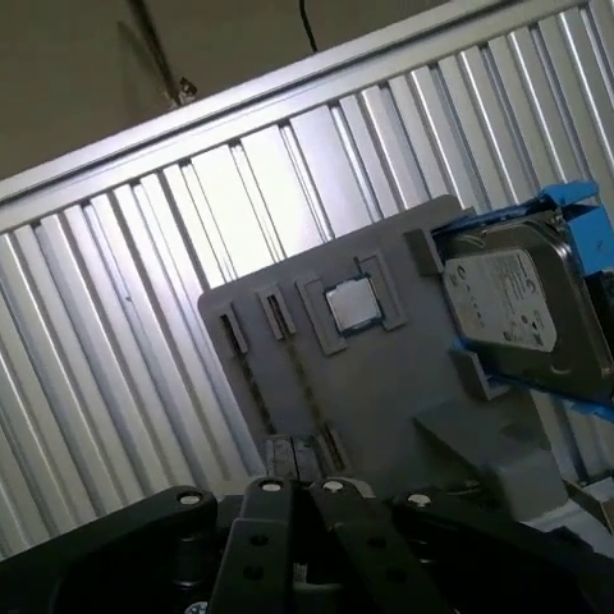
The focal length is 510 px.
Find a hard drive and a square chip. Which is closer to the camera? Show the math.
Hard drive: at (528, 320), depth ≈ 27.4 cm
Square chip: at (353, 303), depth ≈ 35.9 cm
Comparison: 27.4 < 35.9
Closer: hard drive
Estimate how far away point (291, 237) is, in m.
0.375
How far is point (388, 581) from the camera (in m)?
0.075
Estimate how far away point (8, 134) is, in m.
1.147
